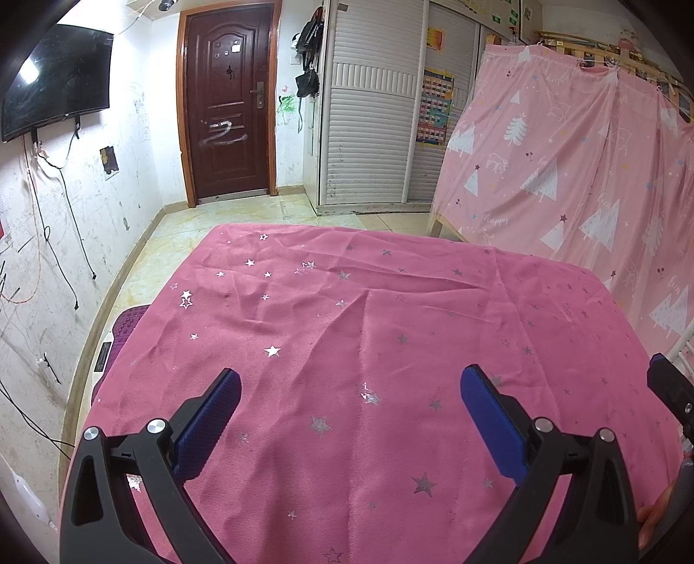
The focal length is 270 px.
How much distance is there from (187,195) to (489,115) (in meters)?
2.574

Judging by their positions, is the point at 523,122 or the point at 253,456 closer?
the point at 253,456

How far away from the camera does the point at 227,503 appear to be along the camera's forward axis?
90 mm

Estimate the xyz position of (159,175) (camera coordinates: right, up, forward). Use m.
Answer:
(-1.792, 1.146, 1.870)

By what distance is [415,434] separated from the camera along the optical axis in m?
0.131

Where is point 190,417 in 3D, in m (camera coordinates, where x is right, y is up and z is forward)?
(-0.050, -0.039, 0.068)

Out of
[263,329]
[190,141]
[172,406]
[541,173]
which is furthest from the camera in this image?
[190,141]

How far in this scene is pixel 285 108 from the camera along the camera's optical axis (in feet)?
6.167

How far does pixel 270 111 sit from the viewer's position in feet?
6.147

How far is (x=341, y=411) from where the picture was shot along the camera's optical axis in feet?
0.460

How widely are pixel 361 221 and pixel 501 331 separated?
1.950 metres

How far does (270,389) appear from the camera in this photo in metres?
0.146

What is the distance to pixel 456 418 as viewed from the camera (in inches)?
5.47

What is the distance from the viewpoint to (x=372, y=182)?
2023 millimetres

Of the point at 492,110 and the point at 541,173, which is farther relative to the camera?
the point at 492,110

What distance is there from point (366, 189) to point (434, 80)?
114.8 centimetres

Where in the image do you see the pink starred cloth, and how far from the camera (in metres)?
(369, 330), 0.190 metres

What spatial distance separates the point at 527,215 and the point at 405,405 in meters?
1.310
